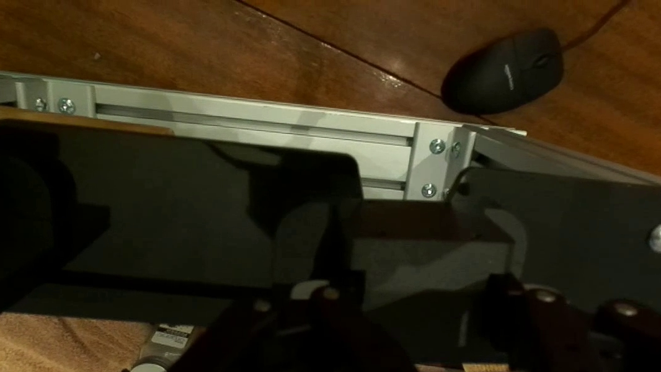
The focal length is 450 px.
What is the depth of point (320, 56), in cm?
41.5
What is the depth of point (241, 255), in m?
0.187
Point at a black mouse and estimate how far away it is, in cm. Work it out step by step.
Position in the image: (501, 76)
Opposite edges: (490, 45), (516, 107)
Apparent size = √((516 − 490)² + (107 − 45)²) = 67 px
Real size ≈ 5.9 cm
Depth = focal length × real size ÷ apparent size = 450 × 5.9 ÷ 67 = 39.6 cm
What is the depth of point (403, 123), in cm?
39.7
